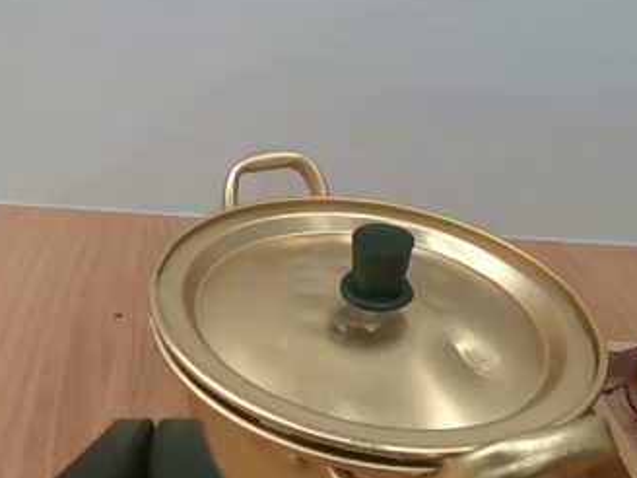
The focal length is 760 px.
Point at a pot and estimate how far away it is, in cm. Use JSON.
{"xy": [381, 385], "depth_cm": 24.7}
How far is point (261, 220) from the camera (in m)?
0.34
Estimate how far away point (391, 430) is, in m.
0.23
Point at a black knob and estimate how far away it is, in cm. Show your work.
Location: (379, 269)
Edges: (376, 311), (379, 224)
Size in the image = √((379 - 376)² + (311 - 224)²) = 87 px
True size ≈ 3.3 cm
Distance from the camera = focal length × true size / size in the image = 760 × 3.3 / 87 = 28.8 cm
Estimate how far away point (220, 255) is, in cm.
31.9
